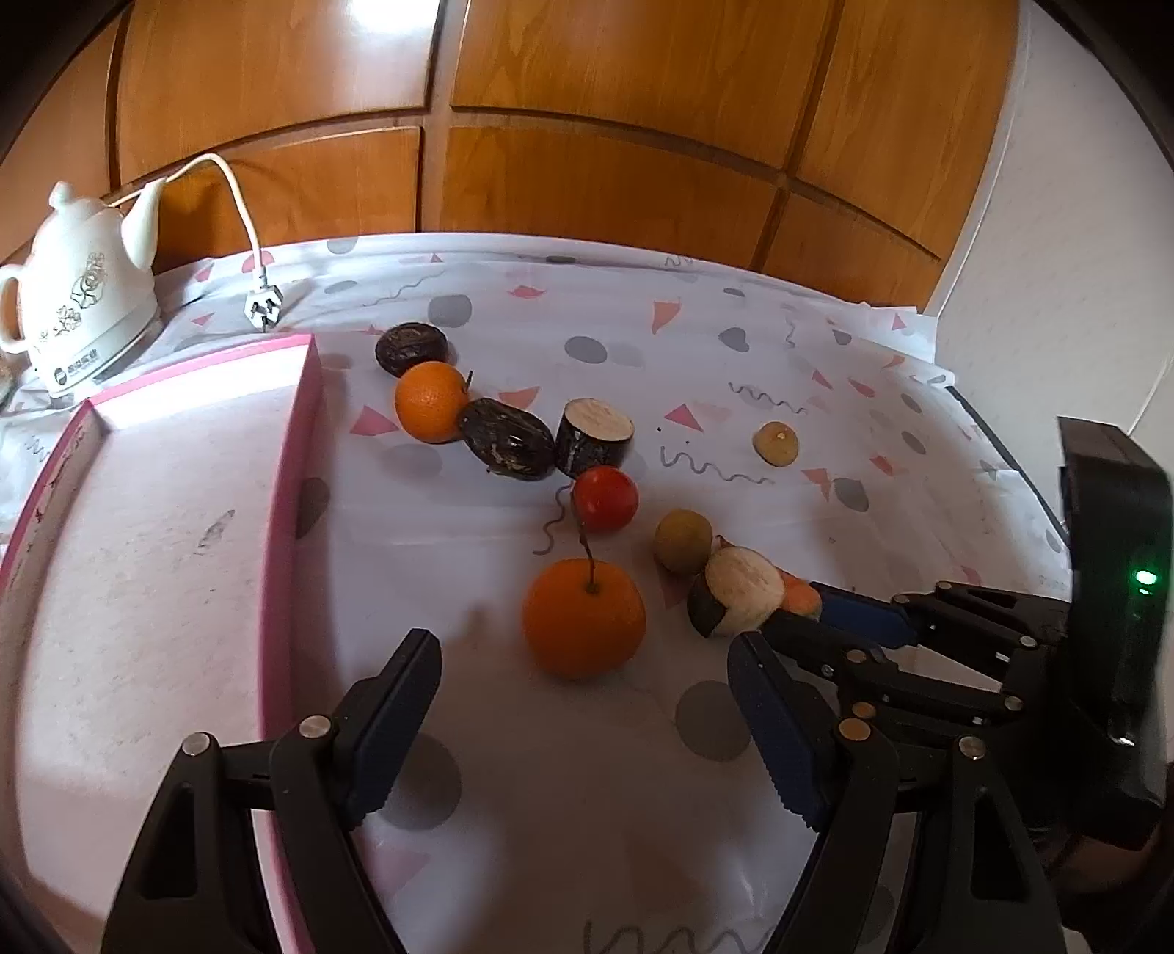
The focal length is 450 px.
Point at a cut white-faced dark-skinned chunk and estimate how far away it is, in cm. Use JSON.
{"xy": [733, 591], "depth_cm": 16.2}
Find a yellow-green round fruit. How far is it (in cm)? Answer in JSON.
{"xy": [682, 541], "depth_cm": 18.1}
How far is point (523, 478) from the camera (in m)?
0.203
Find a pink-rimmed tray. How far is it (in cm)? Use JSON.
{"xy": [301, 441], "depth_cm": 17.5}
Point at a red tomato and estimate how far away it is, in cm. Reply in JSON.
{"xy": [603, 497], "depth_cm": 18.5}
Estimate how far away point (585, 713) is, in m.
0.140
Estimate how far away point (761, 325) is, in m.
0.356
